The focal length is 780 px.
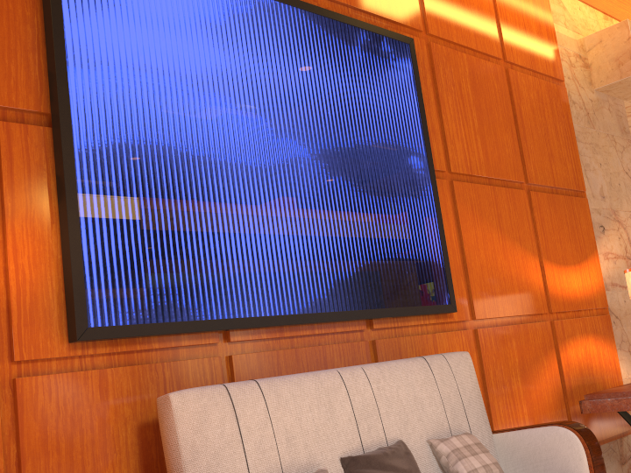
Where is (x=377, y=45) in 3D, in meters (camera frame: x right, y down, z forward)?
(0.31, -0.95, 3.84)

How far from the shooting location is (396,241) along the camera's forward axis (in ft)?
11.9

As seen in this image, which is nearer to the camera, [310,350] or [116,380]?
[116,380]

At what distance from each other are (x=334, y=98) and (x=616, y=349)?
279 cm

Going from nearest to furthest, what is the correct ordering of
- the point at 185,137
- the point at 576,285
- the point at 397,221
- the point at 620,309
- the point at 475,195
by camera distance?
the point at 185,137
the point at 397,221
the point at 475,195
the point at 576,285
the point at 620,309

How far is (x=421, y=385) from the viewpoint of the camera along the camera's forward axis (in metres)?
3.16

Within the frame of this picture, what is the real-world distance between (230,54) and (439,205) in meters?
1.36

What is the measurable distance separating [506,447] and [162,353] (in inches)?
62.0

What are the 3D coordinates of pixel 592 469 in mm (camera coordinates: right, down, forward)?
(1110, 934, 3067)

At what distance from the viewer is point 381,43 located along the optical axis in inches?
152

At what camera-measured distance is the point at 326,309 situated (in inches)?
126

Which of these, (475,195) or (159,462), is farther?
(475,195)

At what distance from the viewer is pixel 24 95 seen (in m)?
2.56

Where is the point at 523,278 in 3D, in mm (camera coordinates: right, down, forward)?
(1200, 245, 4424)

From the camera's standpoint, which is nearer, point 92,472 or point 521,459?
point 92,472

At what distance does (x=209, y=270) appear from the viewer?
2842 millimetres

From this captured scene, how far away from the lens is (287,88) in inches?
131

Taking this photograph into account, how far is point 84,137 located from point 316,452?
132 cm

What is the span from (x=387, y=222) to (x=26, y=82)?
66.8 inches

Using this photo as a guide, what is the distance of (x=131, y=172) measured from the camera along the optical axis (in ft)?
8.88

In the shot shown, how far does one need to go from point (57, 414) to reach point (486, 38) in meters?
3.44

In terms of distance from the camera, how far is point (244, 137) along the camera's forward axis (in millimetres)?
3104

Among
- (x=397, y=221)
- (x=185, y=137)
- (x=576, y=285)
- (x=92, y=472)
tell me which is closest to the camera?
(x=92, y=472)
